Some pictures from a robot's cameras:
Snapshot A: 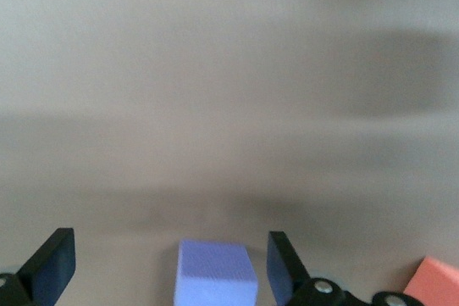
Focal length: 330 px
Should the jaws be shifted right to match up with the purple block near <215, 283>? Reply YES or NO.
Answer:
YES.
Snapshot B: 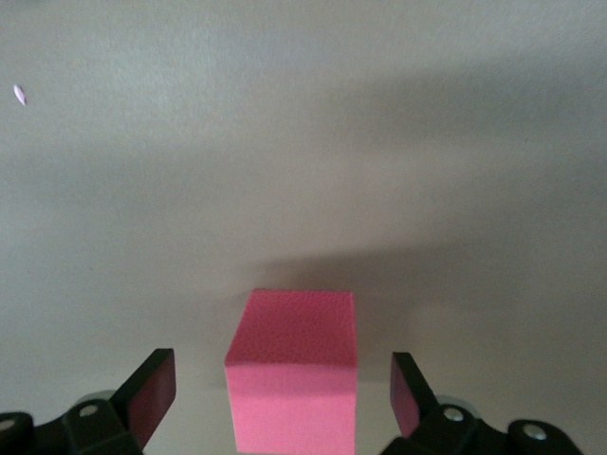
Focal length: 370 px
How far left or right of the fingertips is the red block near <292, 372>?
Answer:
Right 0.4 centimetres.
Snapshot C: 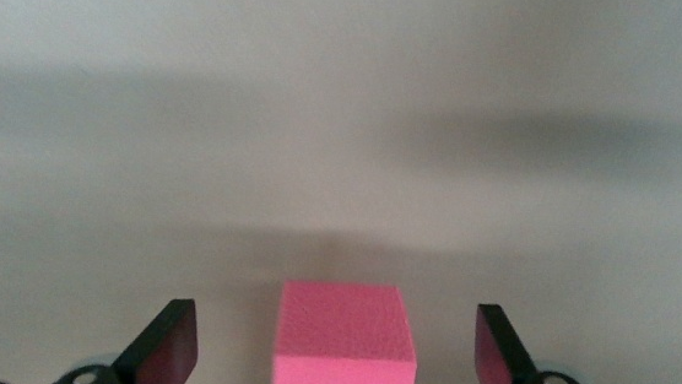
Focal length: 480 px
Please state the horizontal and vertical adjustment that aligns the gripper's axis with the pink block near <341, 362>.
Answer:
Right 0.1 centimetres / down 1.7 centimetres.
